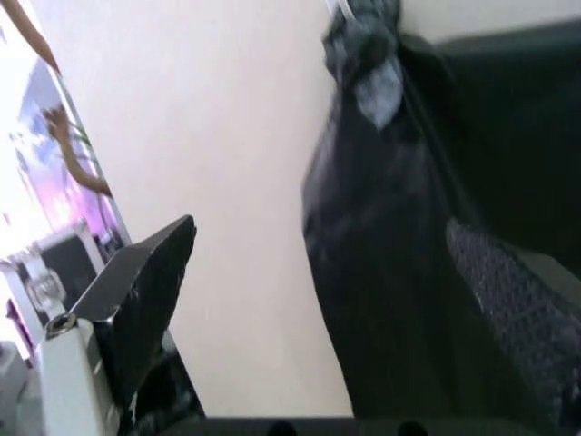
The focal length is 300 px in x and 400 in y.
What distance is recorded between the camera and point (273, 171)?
0.416m

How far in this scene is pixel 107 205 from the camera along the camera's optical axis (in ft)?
4.137

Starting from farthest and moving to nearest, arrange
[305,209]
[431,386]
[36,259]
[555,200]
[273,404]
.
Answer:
[36,259], [273,404], [305,209], [431,386], [555,200]

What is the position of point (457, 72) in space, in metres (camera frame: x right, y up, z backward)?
(0.143, 0.093, -0.245)

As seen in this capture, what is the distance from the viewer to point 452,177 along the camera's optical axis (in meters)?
0.258

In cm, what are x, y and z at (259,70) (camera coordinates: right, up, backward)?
(-3.7, 14.6, -38.4)

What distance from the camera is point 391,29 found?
264mm

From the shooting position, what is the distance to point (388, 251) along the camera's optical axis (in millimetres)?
297

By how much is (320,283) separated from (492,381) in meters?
0.189

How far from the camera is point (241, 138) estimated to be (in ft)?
1.413

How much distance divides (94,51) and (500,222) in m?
0.667

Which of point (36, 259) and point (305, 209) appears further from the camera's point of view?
point (36, 259)

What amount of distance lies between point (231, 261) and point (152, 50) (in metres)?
0.289

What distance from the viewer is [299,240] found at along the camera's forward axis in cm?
42.5

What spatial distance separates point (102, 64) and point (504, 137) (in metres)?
0.635

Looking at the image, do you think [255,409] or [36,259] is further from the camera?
[36,259]

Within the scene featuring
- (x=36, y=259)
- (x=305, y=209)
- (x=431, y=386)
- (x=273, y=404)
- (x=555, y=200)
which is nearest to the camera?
(x=555, y=200)

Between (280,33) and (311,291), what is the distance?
26.4 cm

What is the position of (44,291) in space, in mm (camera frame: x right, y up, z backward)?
(-736, -160, -889)

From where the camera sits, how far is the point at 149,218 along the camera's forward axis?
610 millimetres

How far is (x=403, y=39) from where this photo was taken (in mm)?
261

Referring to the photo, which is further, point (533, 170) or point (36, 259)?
point (36, 259)

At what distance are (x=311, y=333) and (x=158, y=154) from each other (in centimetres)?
36.3
